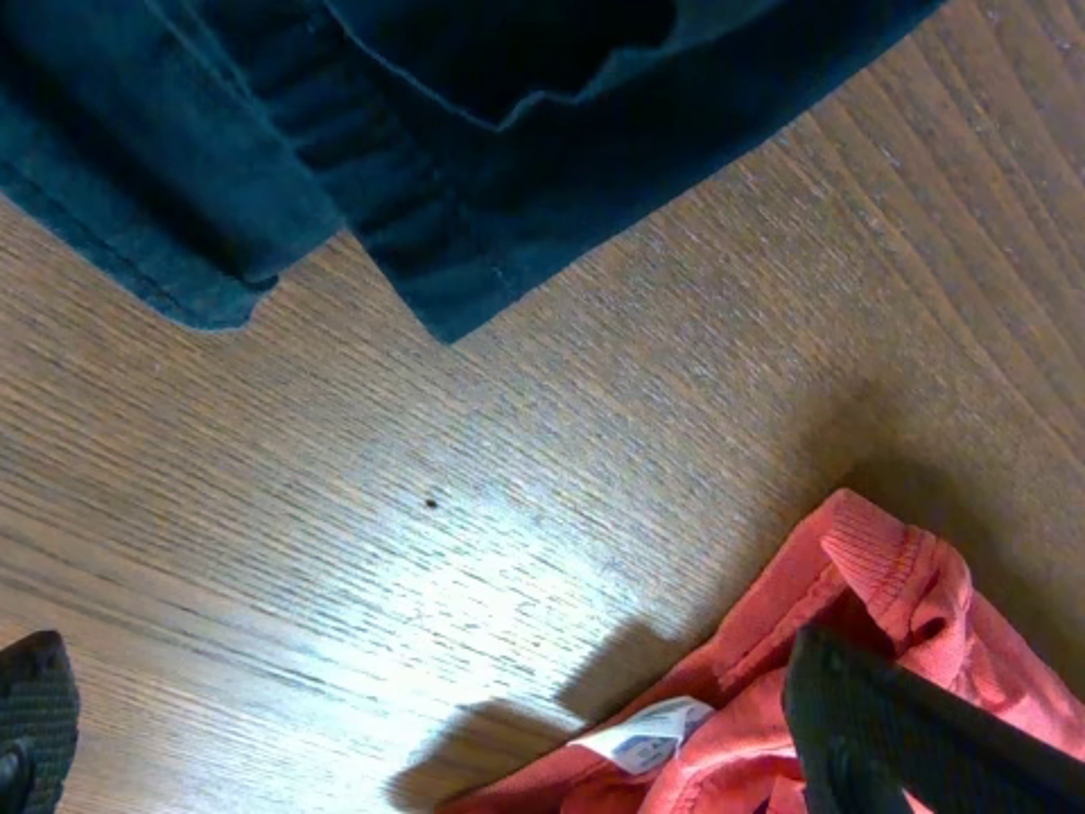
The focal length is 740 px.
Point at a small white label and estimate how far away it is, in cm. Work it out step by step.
Position in the image: (638, 745)
Opposite edges: (607, 757), (709, 710)
Apparent size = √((709 − 607)² + (757 − 710)²) = 112 px
Physical size ≈ 3.2 cm
Distance from the camera = focal length × physical size / apparent size = 740 × 3.2 / 112 = 21.1 cm
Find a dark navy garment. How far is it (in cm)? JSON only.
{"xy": [204, 132], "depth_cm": 9.0}
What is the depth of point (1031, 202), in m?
0.15
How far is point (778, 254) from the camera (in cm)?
14.4
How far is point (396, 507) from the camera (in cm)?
16.2
